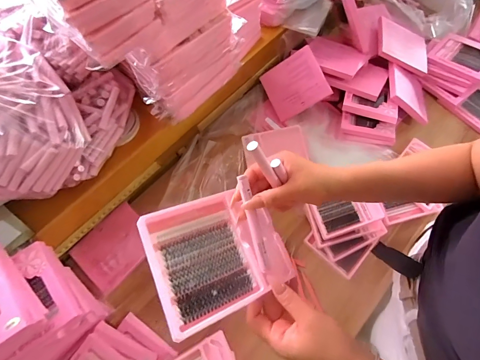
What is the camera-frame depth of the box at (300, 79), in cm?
80.5
